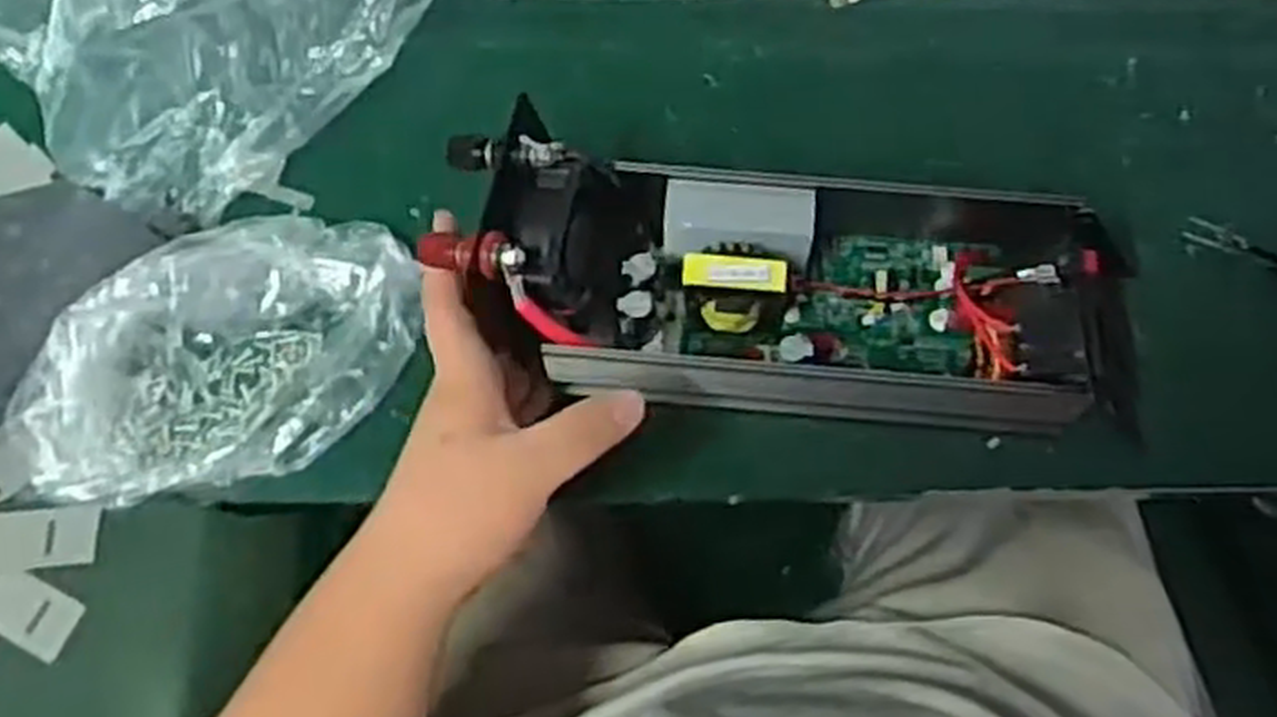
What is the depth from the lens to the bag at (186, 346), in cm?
52.2
